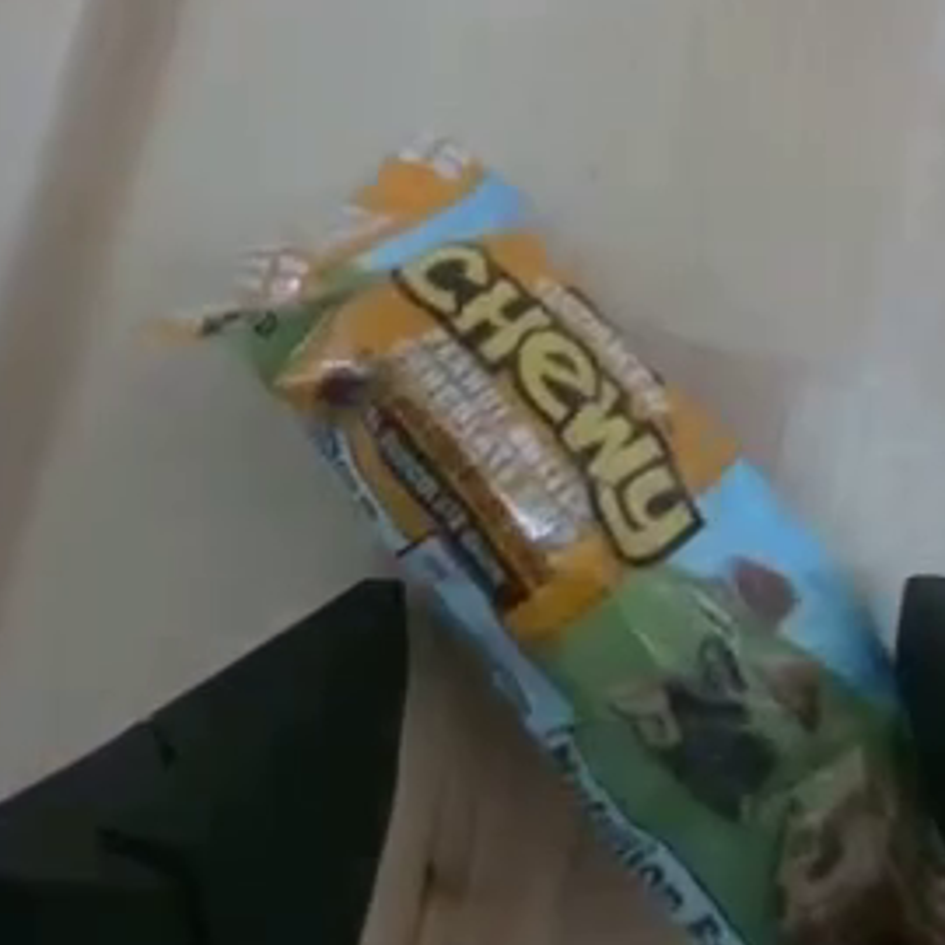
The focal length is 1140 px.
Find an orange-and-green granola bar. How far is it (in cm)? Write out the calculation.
Position in the image: (530, 477)
Edge pixels: (539, 739), (803, 526)
Size in the image = √((803 − 539)² + (739 − 526)²) = 339 px
Actual size ≈ 3.1 cm
Distance from the camera = focal length × actual size / size in the image = 1140 × 3.1 / 339 = 10.4 cm
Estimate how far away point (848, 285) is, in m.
0.12
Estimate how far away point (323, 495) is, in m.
0.12
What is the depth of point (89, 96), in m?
0.12
